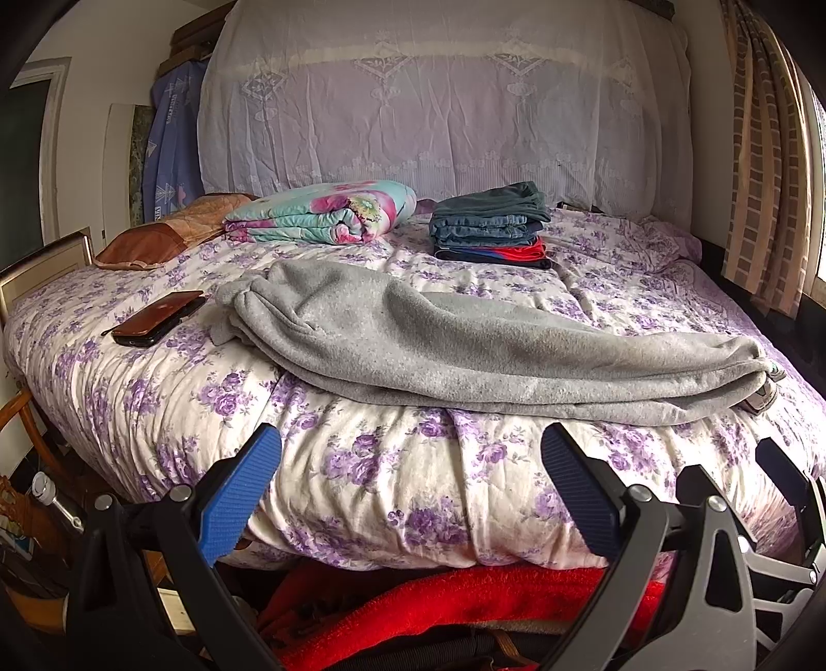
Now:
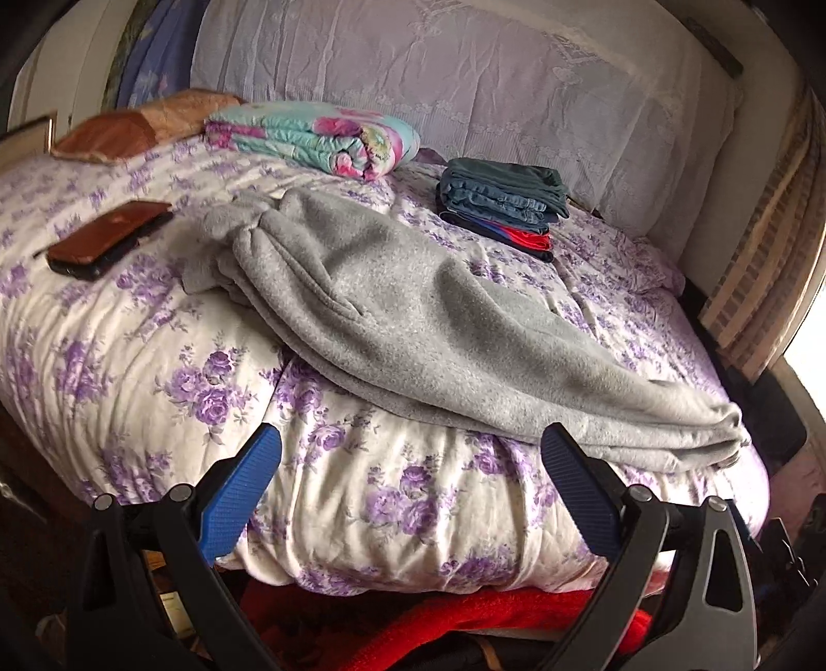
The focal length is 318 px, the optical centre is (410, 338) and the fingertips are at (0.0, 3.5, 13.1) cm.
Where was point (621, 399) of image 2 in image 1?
[575, 356]
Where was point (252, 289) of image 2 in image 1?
[250, 331]
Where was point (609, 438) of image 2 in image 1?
[566, 395]
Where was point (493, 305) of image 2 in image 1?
[427, 305]
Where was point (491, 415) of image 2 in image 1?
[422, 385]
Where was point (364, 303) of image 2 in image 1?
[320, 323]
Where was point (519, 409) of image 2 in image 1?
[452, 379]
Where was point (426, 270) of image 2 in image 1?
[374, 294]
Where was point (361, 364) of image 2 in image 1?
[317, 362]
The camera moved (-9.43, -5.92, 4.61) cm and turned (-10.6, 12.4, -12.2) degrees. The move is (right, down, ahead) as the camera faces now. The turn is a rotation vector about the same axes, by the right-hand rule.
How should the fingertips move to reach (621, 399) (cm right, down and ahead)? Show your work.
In image 1: (575, 356)
Lens distortion: too large to triangulate
Depth by eye ~ 21.9 cm
Right of the camera ~ 17.5 cm
Down from the camera ~ 5.1 cm
Offset = (right, down, depth) - fingertips = (17.5, 5.1, 21.9) - (0.0, 3.5, 13.1) = (17.5, 1.6, 8.8) cm
Is that point where the fingertips would close? no
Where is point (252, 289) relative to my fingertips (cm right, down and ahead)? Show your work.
In image 1: (250, 331)
Lens distortion: too large to triangulate
Depth by eye ~ 17.2 cm
Right of the camera ~ -9.4 cm
Down from the camera ~ -2.9 cm
Offset = (right, down, depth) - fingertips = (-9.4, -2.9, 17.2) - (0.0, 3.5, 13.1) = (-9.4, -6.4, 4.1) cm
Is that point where the fingertips would close? no
